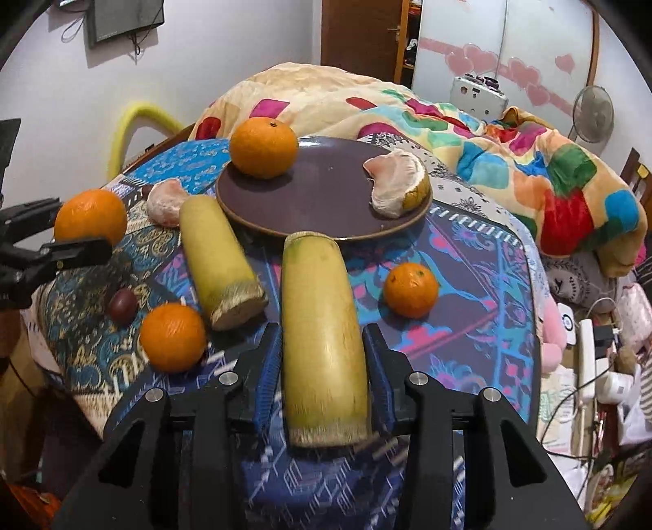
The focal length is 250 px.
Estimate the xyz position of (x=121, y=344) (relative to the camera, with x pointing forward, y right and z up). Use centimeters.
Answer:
(11.9, -12.6, -4.7)

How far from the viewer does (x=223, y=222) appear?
155 mm

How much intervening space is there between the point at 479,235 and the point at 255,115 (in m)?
0.557

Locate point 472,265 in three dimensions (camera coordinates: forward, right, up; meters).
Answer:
(0.172, 0.121, 0.004)

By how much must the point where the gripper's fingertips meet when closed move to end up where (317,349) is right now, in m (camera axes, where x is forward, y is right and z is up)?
(-0.027, -0.001, 0.004)

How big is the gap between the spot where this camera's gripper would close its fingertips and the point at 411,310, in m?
0.053

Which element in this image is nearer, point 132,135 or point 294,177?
point 294,177

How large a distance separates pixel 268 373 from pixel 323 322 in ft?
0.113

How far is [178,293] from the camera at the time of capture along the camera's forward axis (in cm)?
15.0

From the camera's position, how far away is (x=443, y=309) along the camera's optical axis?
0.487ft

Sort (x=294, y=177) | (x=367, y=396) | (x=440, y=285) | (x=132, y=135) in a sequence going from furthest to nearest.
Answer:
1. (x=132, y=135)
2. (x=294, y=177)
3. (x=440, y=285)
4. (x=367, y=396)

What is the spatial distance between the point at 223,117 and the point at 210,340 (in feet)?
2.237

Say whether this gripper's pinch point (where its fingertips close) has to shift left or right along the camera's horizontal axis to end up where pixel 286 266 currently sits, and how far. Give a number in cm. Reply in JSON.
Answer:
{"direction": "left", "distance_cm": 1.9}

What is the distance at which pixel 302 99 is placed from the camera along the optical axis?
1.692 feet

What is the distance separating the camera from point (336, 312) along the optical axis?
0.113 m

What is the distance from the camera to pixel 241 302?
0.116 meters

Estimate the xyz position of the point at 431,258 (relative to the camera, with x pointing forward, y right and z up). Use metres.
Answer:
(0.176, 0.085, 0.009)

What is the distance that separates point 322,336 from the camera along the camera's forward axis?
105 mm

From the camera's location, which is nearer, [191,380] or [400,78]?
[191,380]

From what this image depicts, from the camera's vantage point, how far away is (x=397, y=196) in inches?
6.94

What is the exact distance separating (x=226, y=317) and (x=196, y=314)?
0.017m

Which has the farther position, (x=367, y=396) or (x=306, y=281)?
(x=306, y=281)

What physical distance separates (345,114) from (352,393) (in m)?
0.553

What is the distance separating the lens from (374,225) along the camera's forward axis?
0.181 meters

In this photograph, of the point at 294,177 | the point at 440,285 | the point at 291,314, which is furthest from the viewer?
the point at 294,177

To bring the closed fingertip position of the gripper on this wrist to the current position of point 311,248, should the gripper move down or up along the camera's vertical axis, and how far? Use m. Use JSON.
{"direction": "up", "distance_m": 0.048}

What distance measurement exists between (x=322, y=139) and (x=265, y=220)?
6.38 inches
